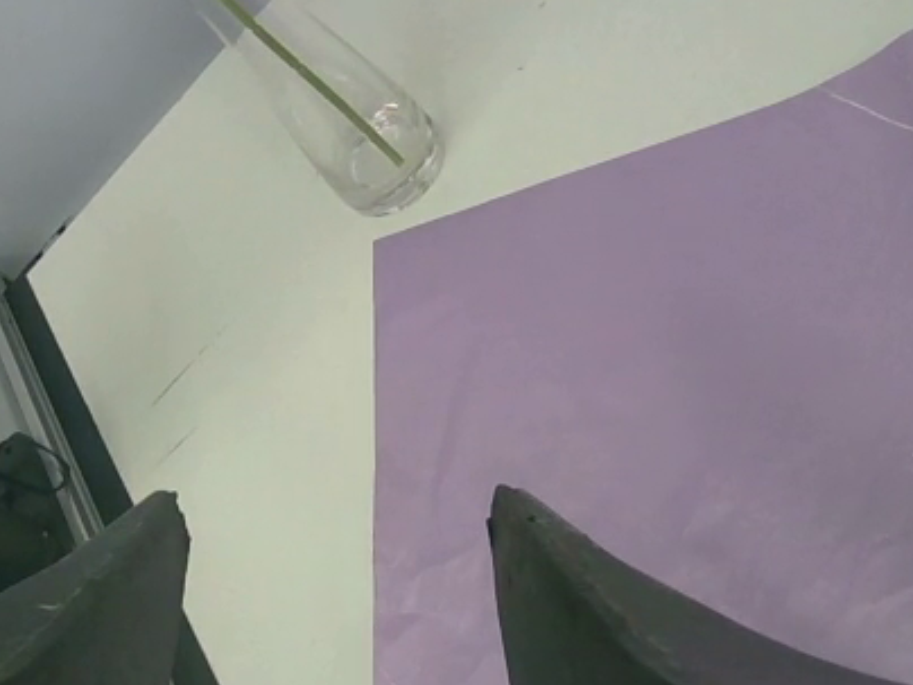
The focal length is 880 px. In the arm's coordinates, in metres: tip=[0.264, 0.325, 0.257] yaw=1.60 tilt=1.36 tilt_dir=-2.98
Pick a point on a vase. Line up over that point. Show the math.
Vase: pixel (351, 118)
Going straight down, the gripper lands at: (683, 682)
Offset right in the image: about -0.105 m
Offset up in the image: about 0.281 m
Image right, in the arm's axes = (cos(yaw), sin(yaw)) = (cos(1.60), sin(1.60)) = (-0.029, 1.000)
Image up, in the arm's axes = (-sin(yaw), cos(yaw)) = (-1.000, -0.029)
Move = offset right * image right + offset up * image up = -0.105 * (-0.029, 1.000) + 0.281 * (-1.000, -0.029) = (-0.278, -0.113) m
Target = tip + move = (0.264, 0.325) + (-0.278, -0.113) = (-0.014, 0.212) m
Distance to move = sqrt((-0.278)^2 + (-0.113)^2) = 0.300 m
Lined up before moving (within 0.02 m)? 0.300 >= 0.02, so no
